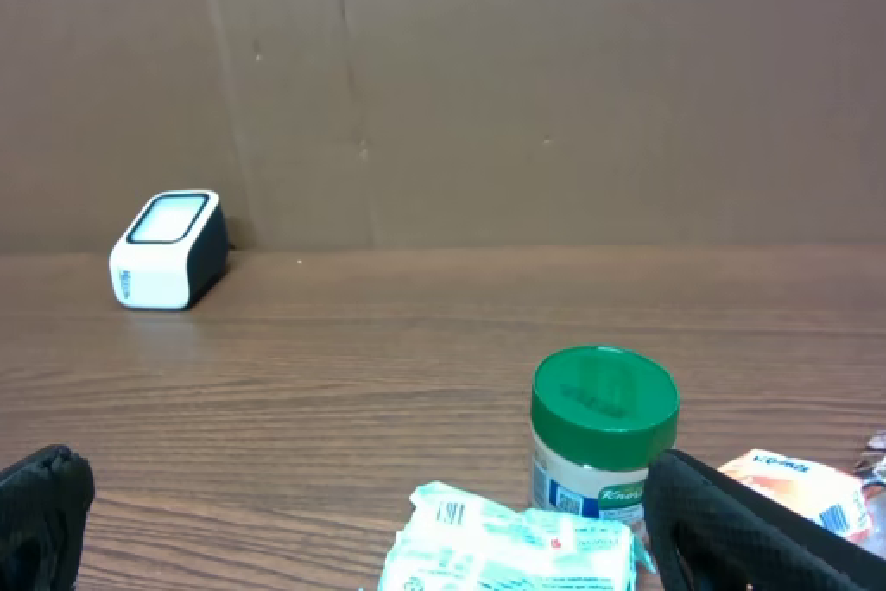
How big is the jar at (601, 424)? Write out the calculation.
Real size ≈ 8.1 cm
Edge pixels: (585, 515), (615, 348)
Size in the image = √((615 − 585)² + (515 − 348)²) = 170 px
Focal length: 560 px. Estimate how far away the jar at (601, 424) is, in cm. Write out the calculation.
Distance from the camera = focal length × real size ÷ size in the image = 560 × 8.1 ÷ 170 = 26.7 cm
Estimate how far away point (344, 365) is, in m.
0.448
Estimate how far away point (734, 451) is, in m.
0.324
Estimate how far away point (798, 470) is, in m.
0.263
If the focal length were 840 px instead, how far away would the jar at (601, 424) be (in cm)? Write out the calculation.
Distance from the camera = focal length × real size ÷ size in the image = 840 × 8.1 ÷ 170 = 40.0 cm
